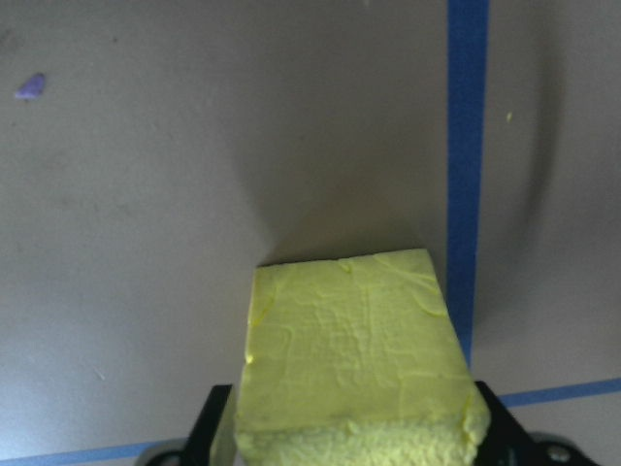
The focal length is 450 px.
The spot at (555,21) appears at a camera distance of 11.7cm.
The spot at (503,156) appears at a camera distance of 13.9cm.
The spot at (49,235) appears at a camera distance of 14.9cm.
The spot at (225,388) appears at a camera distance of 14.5cm.
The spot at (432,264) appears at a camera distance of 14.9cm.
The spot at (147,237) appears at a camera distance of 15.1cm.
